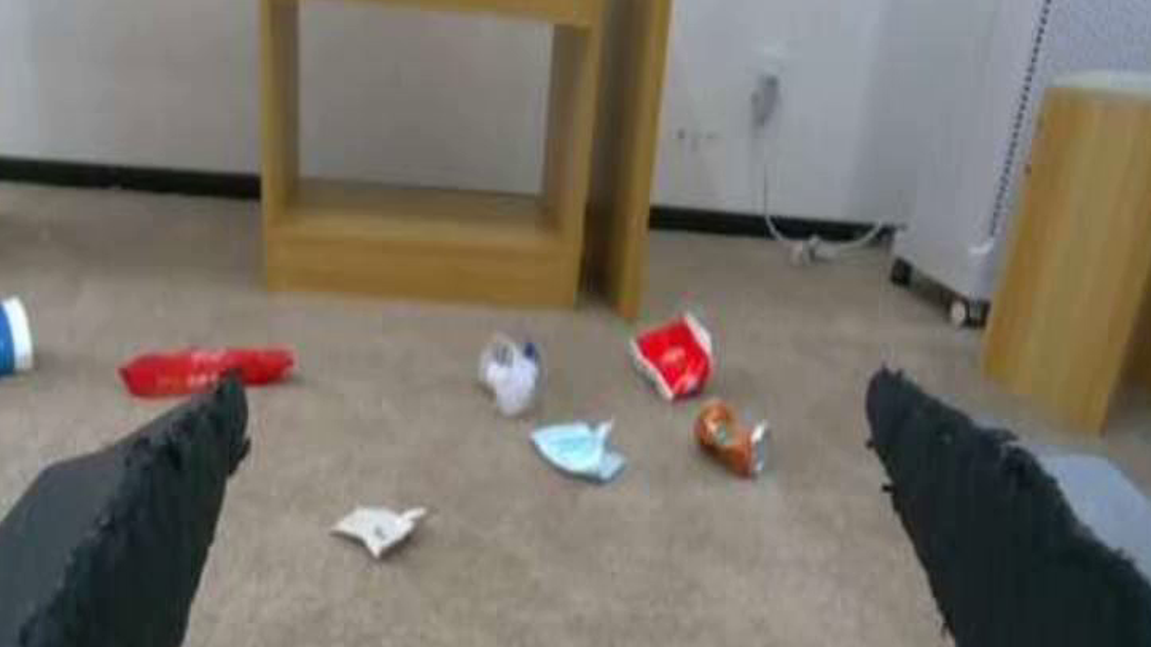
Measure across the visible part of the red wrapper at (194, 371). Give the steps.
True span ≈ 21.8 cm
Edges: (123, 379), (293, 362)
Span in pixels = sqrt((293 - 123)^2 + (379 - 362)^2) = 171 px
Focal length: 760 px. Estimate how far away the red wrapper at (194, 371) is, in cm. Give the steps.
Depth = focal length * true span / span in pixels = 760 * 21.8 / 171 = 96.9 cm
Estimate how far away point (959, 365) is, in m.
1.419
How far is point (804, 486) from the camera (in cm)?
98.5
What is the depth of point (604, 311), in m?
1.459
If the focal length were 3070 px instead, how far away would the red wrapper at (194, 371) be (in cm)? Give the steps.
Depth = focal length * true span / span in pixels = 3070 * 21.8 / 171 = 391.4 cm
